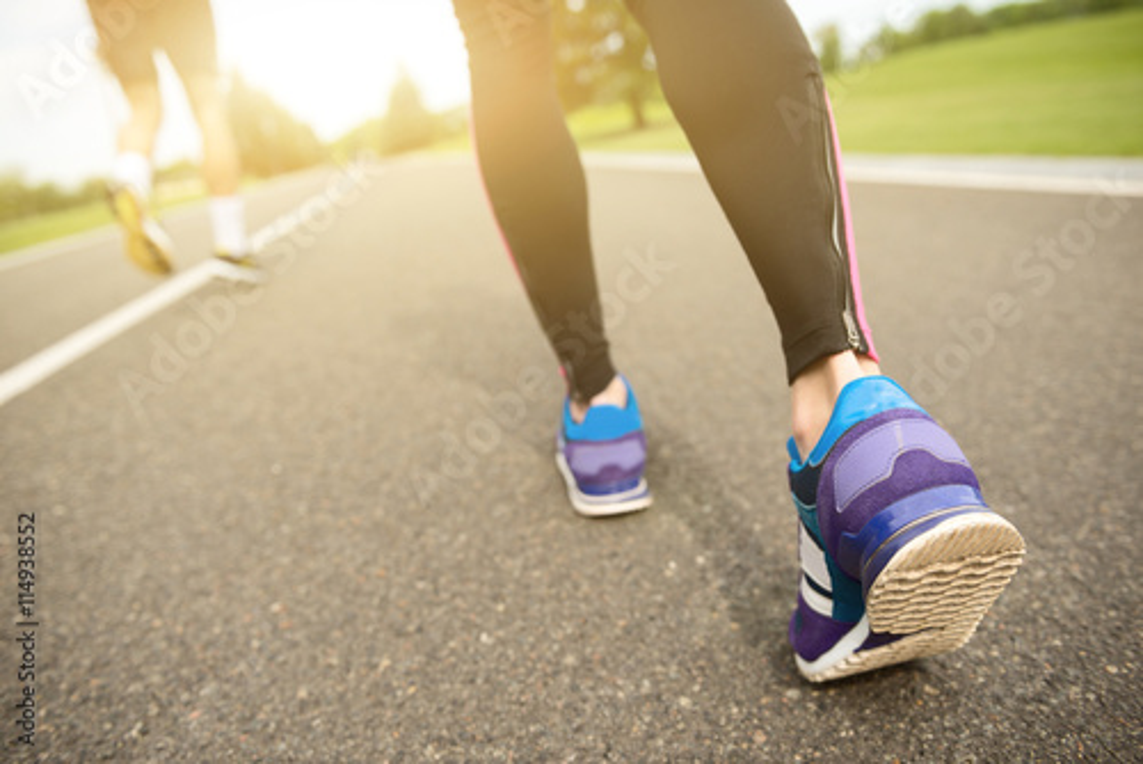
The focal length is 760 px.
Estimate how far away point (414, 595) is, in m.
0.604
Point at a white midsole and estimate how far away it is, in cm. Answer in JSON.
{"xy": [602, 502], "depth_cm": 66.8}
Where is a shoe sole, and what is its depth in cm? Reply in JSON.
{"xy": [933, 593], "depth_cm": 40.8}
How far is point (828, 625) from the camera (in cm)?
46.9
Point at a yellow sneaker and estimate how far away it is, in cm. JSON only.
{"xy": [140, 232], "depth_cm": 139.6}
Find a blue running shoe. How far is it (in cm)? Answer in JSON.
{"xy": [890, 538], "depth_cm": 40.1}
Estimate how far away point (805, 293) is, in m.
0.463
